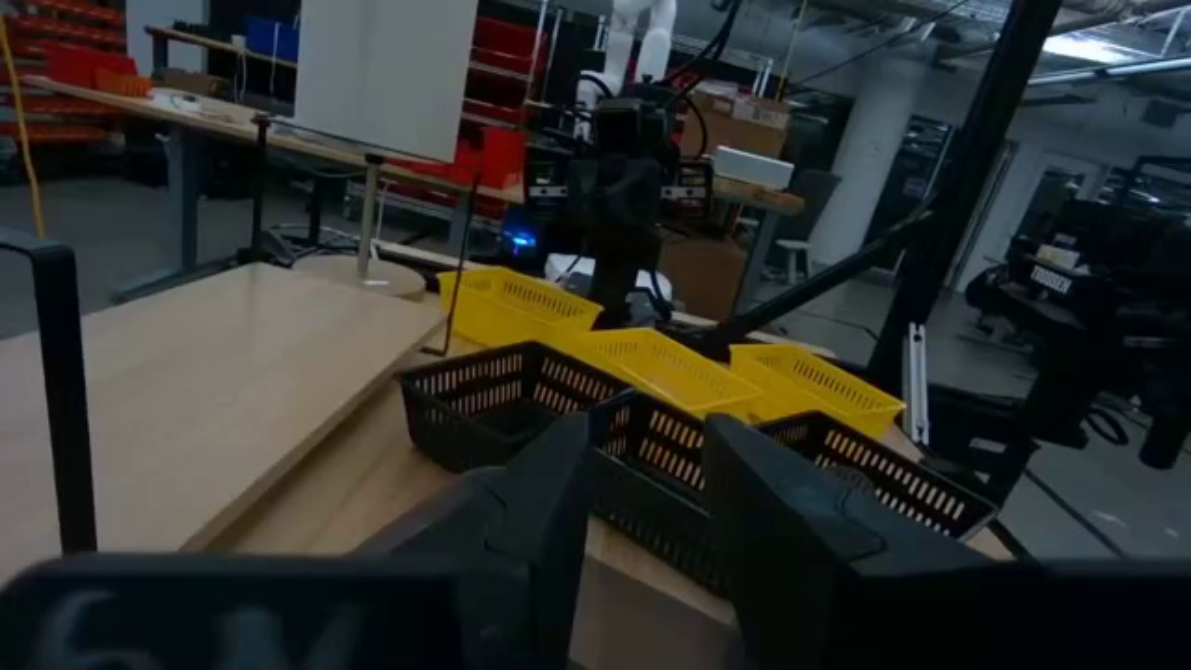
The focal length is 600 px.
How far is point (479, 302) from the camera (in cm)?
63.1
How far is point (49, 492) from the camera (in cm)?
27.3
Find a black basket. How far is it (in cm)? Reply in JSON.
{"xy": [486, 399], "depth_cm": 50.9}
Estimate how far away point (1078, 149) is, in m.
4.02
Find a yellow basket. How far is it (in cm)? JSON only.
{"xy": [523, 322], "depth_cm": 61.0}
